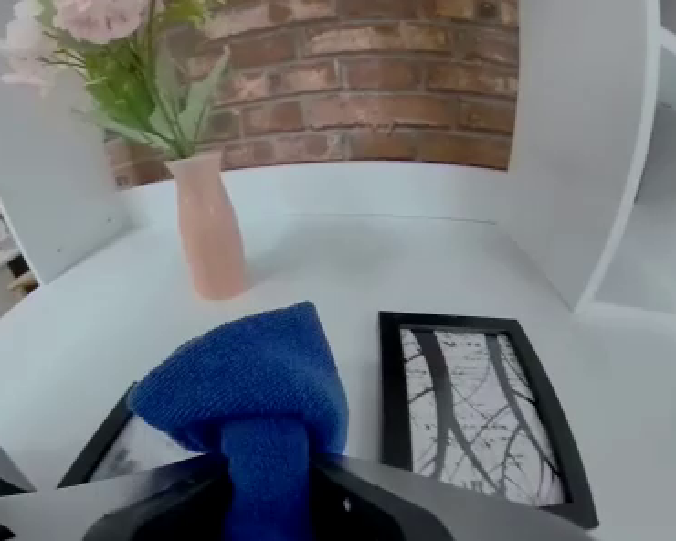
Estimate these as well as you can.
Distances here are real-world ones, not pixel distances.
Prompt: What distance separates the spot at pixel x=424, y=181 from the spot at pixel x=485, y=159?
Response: 149 mm.

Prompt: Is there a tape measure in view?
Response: No.

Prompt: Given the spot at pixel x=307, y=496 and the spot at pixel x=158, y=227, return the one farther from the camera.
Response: The spot at pixel x=158, y=227.

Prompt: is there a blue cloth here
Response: Yes.

